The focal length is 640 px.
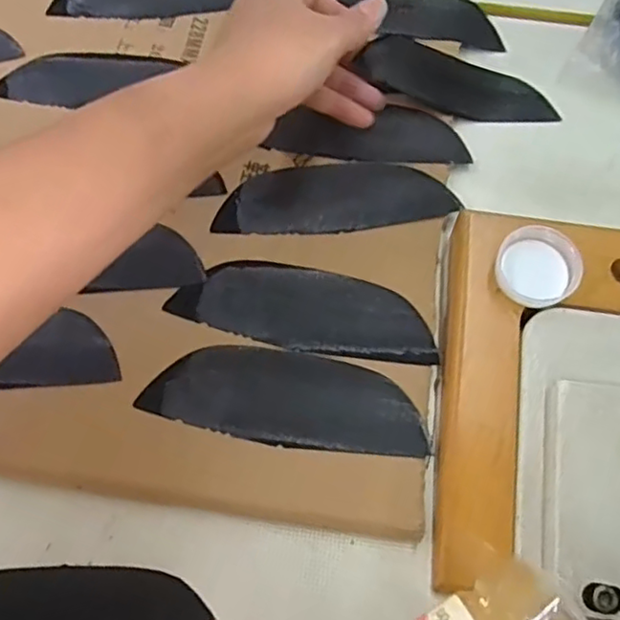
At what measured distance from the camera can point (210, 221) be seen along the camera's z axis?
0.354 metres

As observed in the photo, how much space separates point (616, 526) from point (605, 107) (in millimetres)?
266

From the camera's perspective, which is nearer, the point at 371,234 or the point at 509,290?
the point at 509,290

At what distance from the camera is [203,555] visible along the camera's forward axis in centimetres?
28.6

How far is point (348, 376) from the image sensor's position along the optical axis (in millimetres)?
320

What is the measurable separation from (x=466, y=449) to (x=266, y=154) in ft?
0.668

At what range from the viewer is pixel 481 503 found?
28.9 centimetres

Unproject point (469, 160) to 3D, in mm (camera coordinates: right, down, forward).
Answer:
(97, -92, 390)

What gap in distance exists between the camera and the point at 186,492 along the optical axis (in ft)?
0.974

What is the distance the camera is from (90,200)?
0.792 ft

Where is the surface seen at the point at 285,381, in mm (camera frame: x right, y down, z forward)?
(-12, 35, 317)

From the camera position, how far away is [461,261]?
0.335 m

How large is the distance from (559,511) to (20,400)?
25.1 cm

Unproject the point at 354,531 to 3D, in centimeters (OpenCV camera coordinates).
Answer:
(2.0, 10.2, 29.3)

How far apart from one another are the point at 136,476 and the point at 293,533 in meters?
0.077

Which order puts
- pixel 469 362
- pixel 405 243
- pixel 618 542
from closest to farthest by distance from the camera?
pixel 618 542 → pixel 469 362 → pixel 405 243

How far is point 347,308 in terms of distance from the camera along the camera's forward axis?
0.330 metres

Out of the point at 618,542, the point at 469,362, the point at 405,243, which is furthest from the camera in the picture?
the point at 405,243

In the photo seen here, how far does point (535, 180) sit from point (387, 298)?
0.133 metres

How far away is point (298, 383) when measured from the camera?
317 millimetres

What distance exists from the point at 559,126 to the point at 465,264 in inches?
5.60

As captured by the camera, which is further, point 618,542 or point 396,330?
point 396,330
